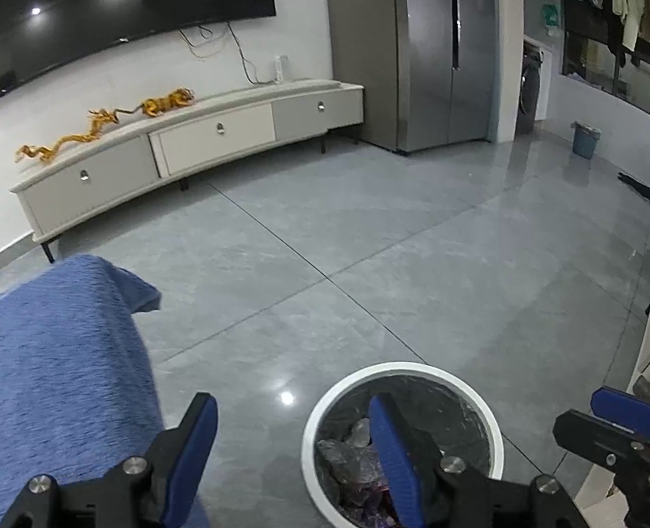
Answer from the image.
what is distance of the round white-rimmed trash bin located at (400, 368) to the camera
Answer in centimeters. Answer in a sentence.
The z-distance from the camera to the round white-rimmed trash bin located at (400, 368) is 43.2 cm.

How do the TV cabinet located at (188, 151) and the point at (540, 435) compare, which is closer to the camera? Answer in a sentence.
Comparing the TV cabinet located at (188, 151) and the point at (540, 435), the smaller distance from the camera belongs to the point at (540, 435).

checking depth order, the point at (405, 511) or the fridge located at (438, 37) nearer the camera? Answer in a sentence.
Of the point at (405, 511) and the fridge located at (438, 37), the lower depth value goes to the point at (405, 511).

